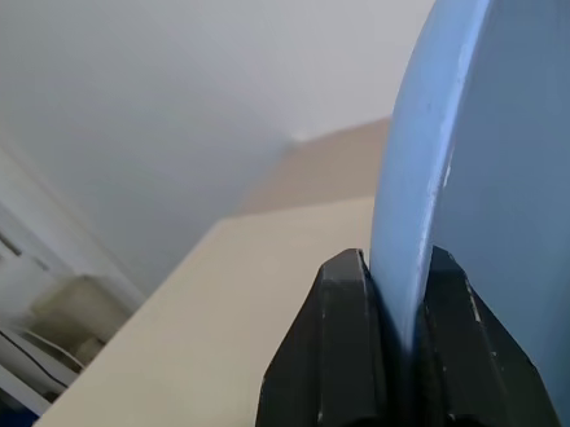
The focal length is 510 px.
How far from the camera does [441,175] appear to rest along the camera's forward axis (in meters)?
0.067

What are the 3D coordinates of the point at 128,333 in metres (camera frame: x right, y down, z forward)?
(-0.201, 0.156, 0.676)

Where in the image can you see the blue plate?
[539, 214]

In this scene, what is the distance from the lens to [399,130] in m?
0.077

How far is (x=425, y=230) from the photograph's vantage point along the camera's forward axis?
67mm

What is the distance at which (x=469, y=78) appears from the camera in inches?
2.72

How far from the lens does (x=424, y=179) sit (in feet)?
0.224

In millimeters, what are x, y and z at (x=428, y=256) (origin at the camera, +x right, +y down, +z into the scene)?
(20, 6, 68)

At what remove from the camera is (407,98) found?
0.257 ft

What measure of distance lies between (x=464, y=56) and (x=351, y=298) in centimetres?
3.7

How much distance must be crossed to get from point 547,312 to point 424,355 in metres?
0.120

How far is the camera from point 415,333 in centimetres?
6.8

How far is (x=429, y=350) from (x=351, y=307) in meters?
0.012

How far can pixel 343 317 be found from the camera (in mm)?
68
